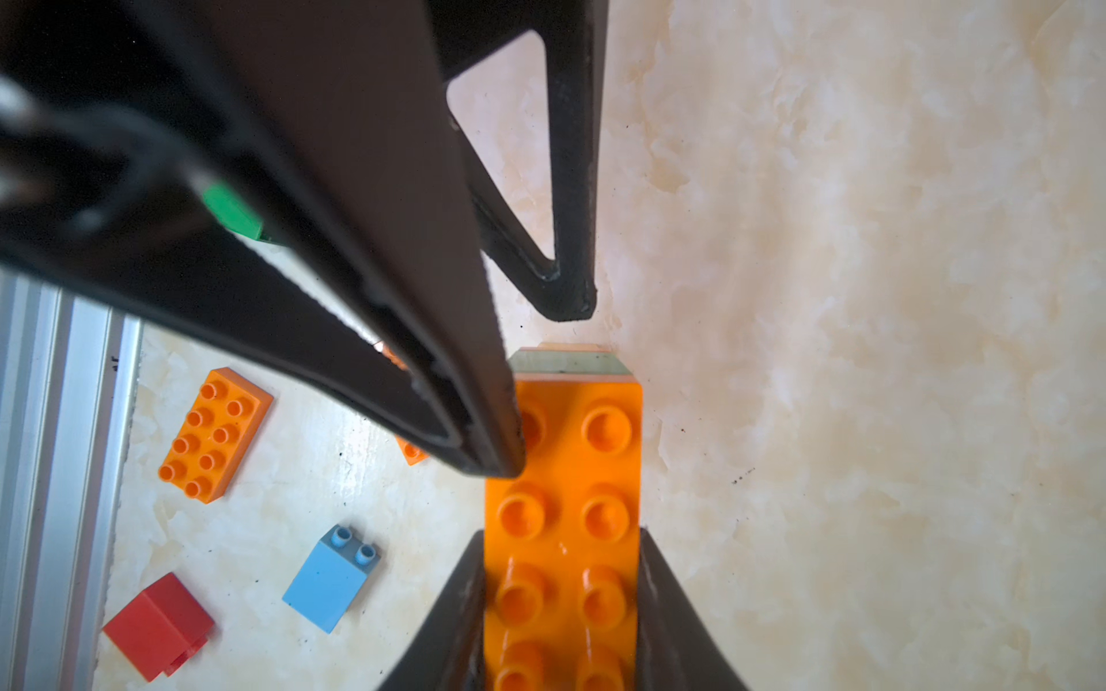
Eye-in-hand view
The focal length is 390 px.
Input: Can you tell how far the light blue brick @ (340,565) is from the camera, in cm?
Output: 20.8
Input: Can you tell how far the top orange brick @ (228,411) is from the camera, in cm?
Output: 20.8
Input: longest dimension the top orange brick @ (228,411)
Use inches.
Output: 2.6
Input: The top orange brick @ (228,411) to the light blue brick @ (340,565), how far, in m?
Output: 0.098
